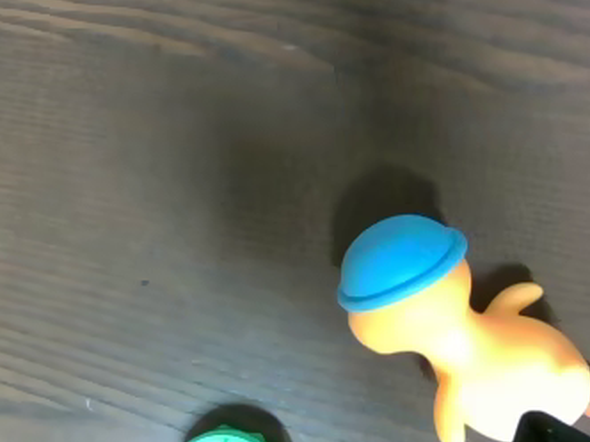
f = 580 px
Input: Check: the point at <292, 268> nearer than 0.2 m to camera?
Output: No
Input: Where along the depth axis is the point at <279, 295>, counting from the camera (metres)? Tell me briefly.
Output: In camera coordinates, the point at <279, 295> has a depth of 0.267 m.
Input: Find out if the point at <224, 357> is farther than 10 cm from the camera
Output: Yes
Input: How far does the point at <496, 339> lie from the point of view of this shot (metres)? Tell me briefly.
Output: Along the camera's viewing axis, the point at <496, 339> is 0.226 m out.
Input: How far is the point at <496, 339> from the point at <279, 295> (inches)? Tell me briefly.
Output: A string stretched from the point at <496, 339> to the point at <279, 295> would measure 3.6 in.
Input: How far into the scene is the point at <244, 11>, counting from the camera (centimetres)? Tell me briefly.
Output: The point at <244, 11> has a depth from the camera of 29.1 cm.
